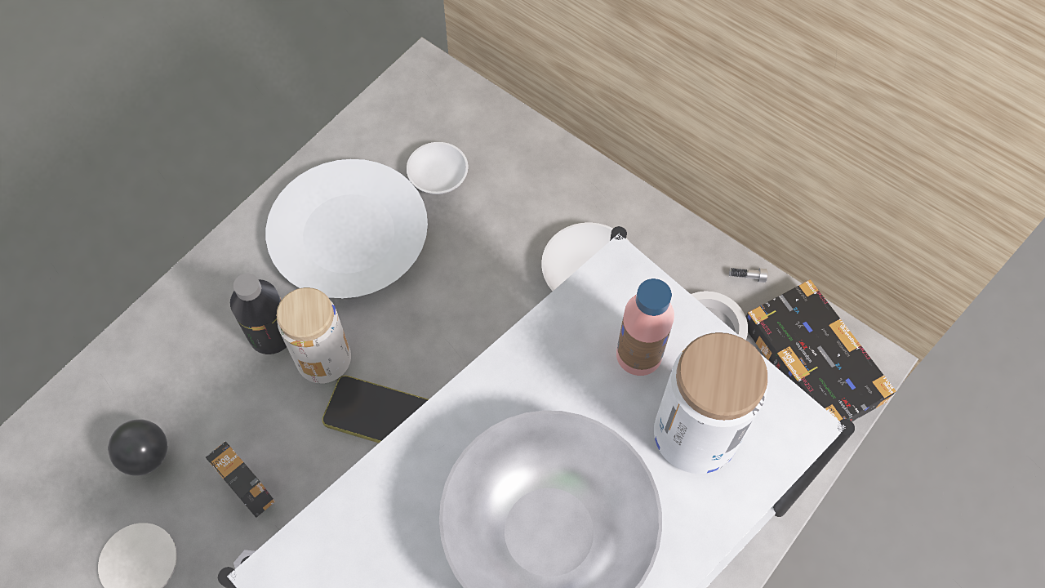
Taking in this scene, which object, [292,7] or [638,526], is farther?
[292,7]

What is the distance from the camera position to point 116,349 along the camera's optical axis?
1.340 m

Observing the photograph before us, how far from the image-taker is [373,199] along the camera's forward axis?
4.721 ft

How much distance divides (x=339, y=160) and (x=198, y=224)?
110.2 cm

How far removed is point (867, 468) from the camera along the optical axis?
2.168 m

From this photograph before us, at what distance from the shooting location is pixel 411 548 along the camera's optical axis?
93.6 cm

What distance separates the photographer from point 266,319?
4.129 feet

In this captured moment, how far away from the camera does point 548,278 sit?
1.361m

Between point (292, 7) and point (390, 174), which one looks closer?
point (390, 174)

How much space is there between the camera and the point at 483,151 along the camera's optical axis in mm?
1481

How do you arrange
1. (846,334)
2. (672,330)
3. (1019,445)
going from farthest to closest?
1. (1019,445)
2. (846,334)
3. (672,330)

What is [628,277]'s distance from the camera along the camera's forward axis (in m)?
1.061

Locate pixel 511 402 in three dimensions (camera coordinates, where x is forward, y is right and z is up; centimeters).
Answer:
(100.0, -1.1, -10.3)

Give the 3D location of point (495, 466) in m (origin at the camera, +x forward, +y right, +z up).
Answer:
(0.946, -0.024, -0.156)

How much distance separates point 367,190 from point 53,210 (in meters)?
1.338

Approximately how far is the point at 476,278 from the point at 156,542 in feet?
1.668

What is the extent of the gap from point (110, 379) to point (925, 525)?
1.591m
